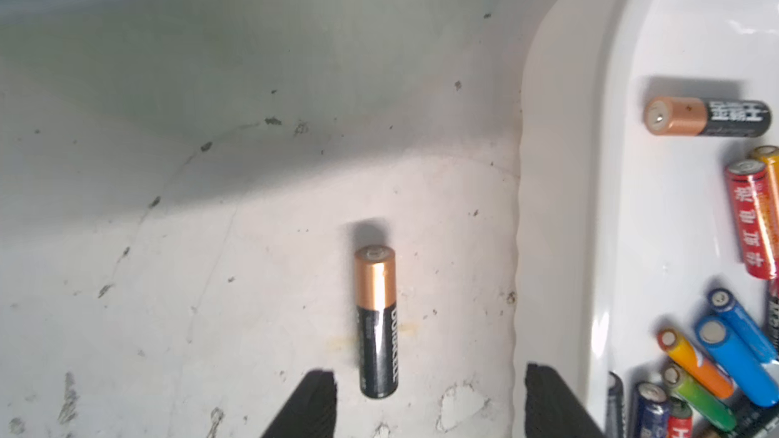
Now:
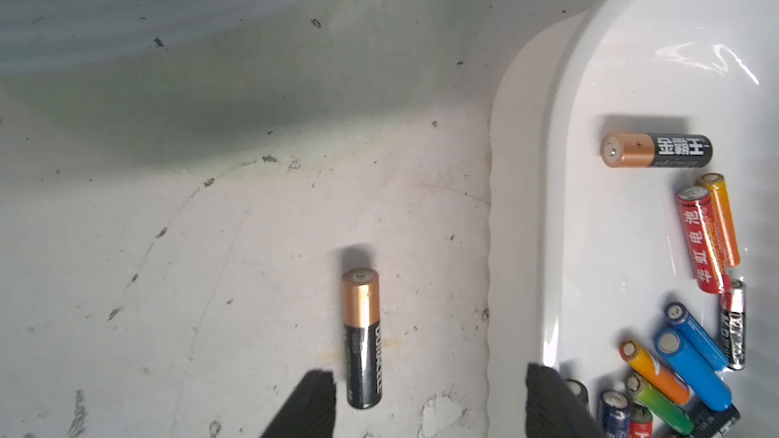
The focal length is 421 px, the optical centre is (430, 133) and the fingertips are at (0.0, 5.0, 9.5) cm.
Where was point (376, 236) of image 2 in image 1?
[392, 210]
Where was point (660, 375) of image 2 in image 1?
[702, 367]
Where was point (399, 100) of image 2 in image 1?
[419, 57]
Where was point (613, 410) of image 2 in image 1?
[650, 404]
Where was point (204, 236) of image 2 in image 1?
[201, 206]
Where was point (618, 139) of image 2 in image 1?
[665, 103]
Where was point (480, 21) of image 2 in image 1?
out of view
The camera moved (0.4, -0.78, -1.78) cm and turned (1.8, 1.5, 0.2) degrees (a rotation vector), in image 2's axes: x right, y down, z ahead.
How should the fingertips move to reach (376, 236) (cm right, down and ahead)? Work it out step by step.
In image 1: (392, 210)
Lens distortion: small, but non-square pixels can throw off triangulation
Depth ≈ 16.6 cm
Right of the camera ≈ -2.1 cm
Down from the camera ≈ 3.8 cm
Offset = (right, down, depth) - fingertips = (-2.1, 3.8, 16.6) - (0.0, 5.0, 9.5) = (-2.1, -1.2, 7.1) cm
If I closed now, would that point be between the fingertips? no
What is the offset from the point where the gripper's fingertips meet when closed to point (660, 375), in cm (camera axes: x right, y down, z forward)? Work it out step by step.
In image 1: (702, 367)
Lens distortion: small
Without the rotation = (702, 367) rotated by (-1.8, -1.5, -0.2) degrees = (692, 380)
Shift in x = 692 - 660 = 32 px
Pixels from centre = 692 - 430 = 262 px
Depth = (focal length × move right - pixels from centre × move ahead) / shift = (421 × 0.4 - 262 × (-1.78)) / 32 = (168.4 - (-466.36)) / 32 = 634.76 / 32 = 19.8 cm
Right of the camera ≈ 10.9 cm
Down from the camera ≈ 10.6 cm
Offset = (right, down, depth) - fingertips = (10.9, 10.6, 19.8) - (0.0, 5.0, 9.5) = (10.9, 5.6, 10.3) cm
If I closed now, would that point be between the fingertips? no
